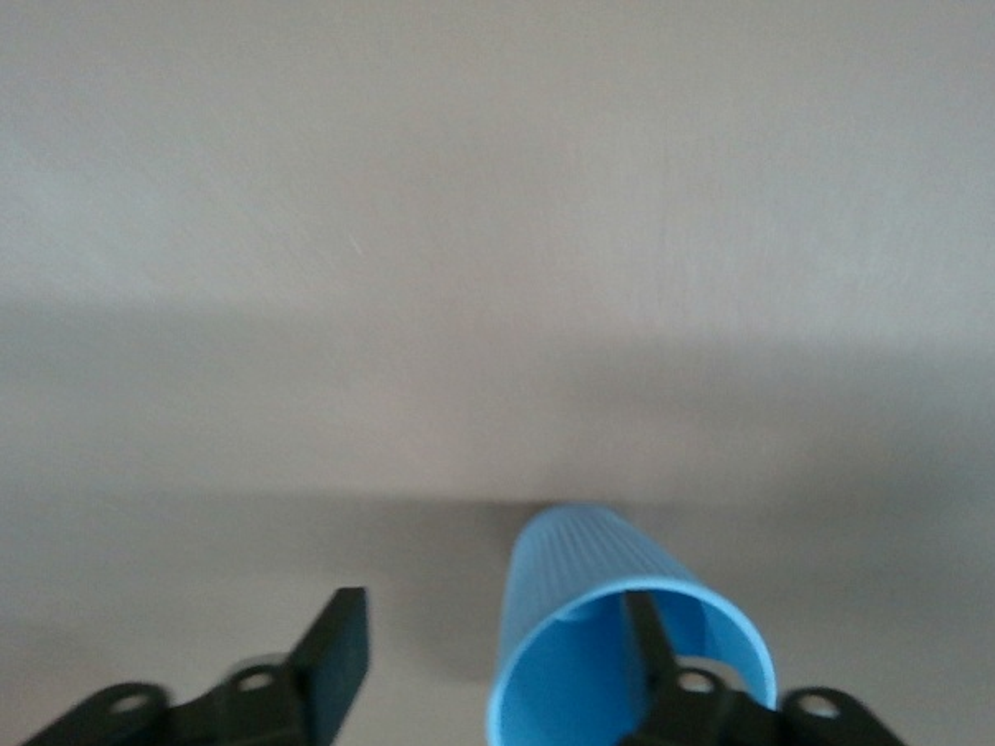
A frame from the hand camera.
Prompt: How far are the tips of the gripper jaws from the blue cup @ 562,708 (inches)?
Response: 2.4 inches.

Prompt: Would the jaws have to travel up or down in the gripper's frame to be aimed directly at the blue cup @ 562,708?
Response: Down.

